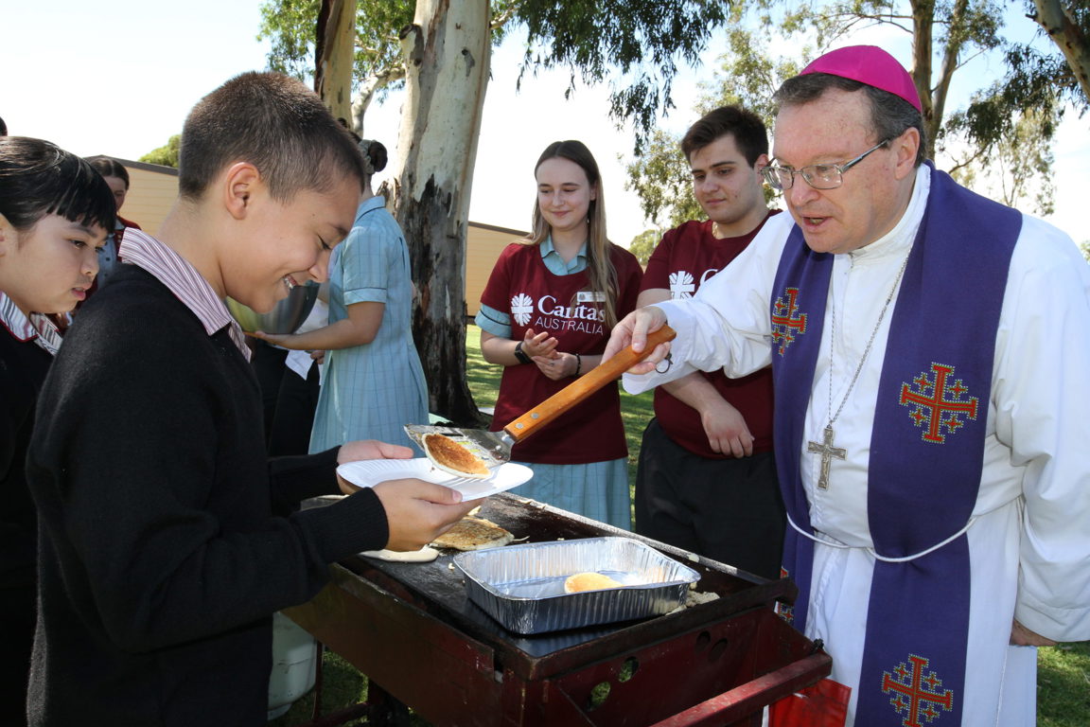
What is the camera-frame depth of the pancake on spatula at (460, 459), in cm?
205.1
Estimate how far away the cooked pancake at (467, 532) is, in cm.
220.1
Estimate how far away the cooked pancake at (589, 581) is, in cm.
182.9
